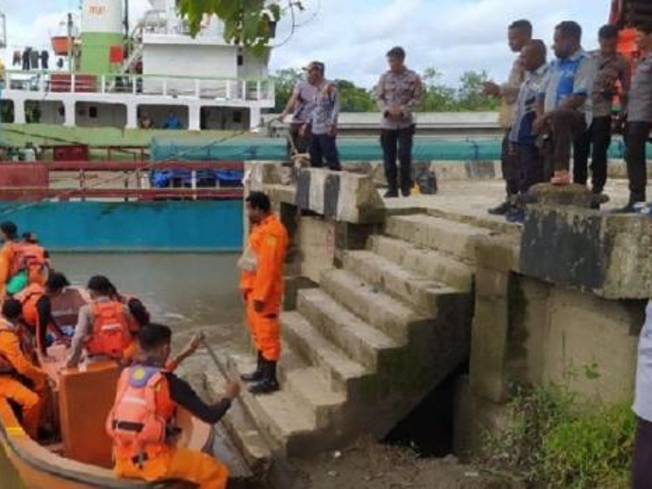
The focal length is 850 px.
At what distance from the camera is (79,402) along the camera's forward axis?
19.0 ft

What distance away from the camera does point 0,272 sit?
9.07m

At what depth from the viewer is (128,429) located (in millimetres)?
4561

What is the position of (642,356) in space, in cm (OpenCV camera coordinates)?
(126, 44, 338)

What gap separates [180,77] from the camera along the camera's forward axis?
27.0 m

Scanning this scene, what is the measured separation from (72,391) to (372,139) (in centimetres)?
1523

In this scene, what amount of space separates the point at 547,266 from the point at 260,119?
2301 centimetres

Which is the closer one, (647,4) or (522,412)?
(522,412)

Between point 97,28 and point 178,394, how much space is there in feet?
97.5

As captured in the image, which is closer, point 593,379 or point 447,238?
point 593,379

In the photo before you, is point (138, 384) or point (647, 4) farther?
point (647, 4)

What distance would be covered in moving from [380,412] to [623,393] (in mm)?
1639

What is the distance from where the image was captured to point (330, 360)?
19.8ft

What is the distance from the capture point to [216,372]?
8.29 metres

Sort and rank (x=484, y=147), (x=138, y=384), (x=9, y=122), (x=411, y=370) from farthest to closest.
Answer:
(x=9, y=122) → (x=484, y=147) → (x=411, y=370) → (x=138, y=384)

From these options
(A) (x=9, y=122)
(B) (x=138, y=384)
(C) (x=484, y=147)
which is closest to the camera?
(B) (x=138, y=384)

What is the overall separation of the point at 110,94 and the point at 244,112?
14.2 feet

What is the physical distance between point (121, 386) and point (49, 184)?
13.6 meters

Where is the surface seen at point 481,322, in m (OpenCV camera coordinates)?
(0.98, 0.49, 5.35)

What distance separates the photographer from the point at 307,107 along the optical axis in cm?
934

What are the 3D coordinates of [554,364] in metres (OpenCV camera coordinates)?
(1.37, 0.72, 5.09)

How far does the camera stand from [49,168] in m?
16.6

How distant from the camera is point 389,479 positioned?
5.11 meters
